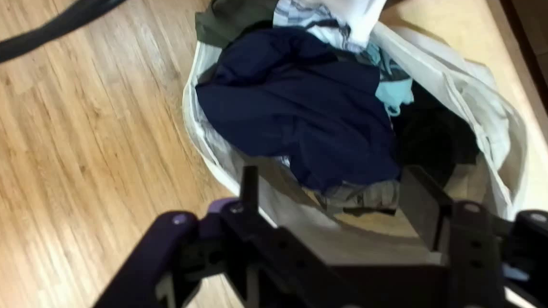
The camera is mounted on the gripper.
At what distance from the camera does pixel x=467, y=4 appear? 66.6 centimetres
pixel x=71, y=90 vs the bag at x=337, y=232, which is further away Pixel x=71, y=90
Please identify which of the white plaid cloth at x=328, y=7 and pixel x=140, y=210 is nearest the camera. The white plaid cloth at x=328, y=7
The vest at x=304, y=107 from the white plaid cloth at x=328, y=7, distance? 12.4 centimetres
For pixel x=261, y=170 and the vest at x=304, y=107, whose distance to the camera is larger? Pixel x=261, y=170
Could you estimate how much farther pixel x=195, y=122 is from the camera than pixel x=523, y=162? 16.7 centimetres
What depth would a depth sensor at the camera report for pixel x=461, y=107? 34.1 centimetres
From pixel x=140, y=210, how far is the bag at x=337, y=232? 110.4 centimetres
